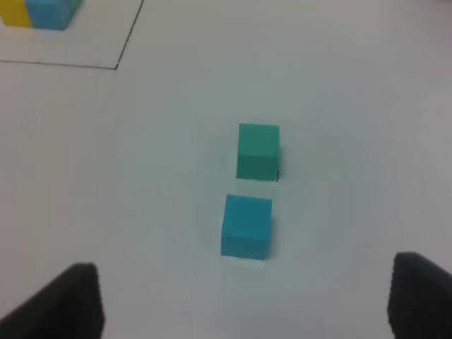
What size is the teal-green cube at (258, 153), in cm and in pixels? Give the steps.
Actual span ≈ 5.4 cm
Edge pixels: (257, 179), (260, 125)
Span in the image = √((260 - 257)² + (179 - 125)²) = 54 px
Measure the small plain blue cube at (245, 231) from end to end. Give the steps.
Actual span ≈ 5.3 cm
Edge pixels: (243, 257), (250, 197)
Span in the image = √((250 - 243)² + (257 - 197)²) = 60 px
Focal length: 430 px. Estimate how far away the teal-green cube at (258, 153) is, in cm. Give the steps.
Distance from the camera = focal length · actual span / span in the image = 430 · 5.4 / 54 = 43.0 cm
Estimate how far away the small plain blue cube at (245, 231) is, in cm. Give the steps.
Distance from the camera = focal length · actual span / span in the image = 430 · 5.3 / 60 = 38.0 cm
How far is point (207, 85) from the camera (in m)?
0.519
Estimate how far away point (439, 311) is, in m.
0.094
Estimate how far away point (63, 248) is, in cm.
37.9
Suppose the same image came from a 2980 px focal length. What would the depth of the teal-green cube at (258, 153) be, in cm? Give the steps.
Distance from the camera = focal length · actual span / span in the image = 2980 · 5.4 / 54 = 298.0 cm
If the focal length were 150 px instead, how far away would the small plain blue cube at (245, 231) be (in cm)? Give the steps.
Distance from the camera = focal length · actual span / span in the image = 150 · 5.3 / 60 = 13.2 cm
